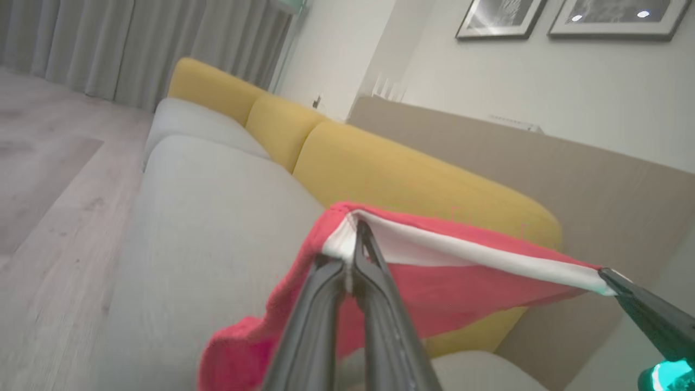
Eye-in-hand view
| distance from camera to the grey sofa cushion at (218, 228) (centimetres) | 54.6 |
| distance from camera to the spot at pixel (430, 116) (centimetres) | 119.4 |
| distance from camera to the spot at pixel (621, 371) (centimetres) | 59.4 |
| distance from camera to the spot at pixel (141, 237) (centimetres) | 48.5 |
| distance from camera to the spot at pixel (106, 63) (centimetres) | 237.1 |
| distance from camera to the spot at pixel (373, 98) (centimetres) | 156.5 |
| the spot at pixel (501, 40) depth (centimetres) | 128.8 |
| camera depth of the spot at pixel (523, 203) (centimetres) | 62.6 |
